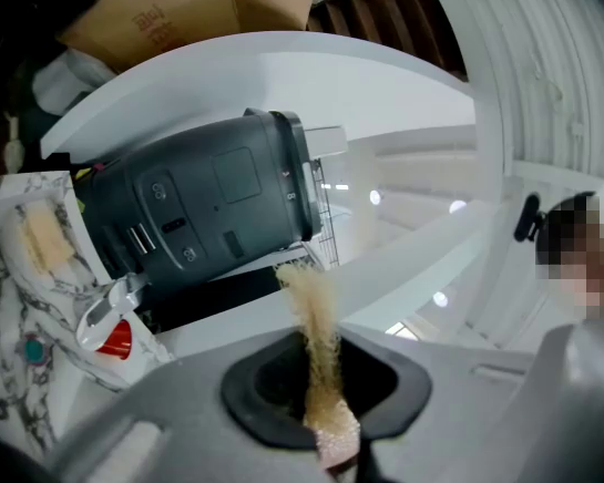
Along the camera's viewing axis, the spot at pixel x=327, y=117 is 1219 mm out.
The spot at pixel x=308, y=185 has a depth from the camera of 547 mm.
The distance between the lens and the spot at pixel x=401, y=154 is 4700 mm.
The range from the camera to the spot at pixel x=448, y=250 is 564 mm.
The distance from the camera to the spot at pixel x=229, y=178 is 513 mm.
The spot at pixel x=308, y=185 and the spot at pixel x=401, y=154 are 5977 mm apart.
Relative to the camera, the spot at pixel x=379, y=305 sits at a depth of 482 mm.
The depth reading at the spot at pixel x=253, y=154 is 512 mm.
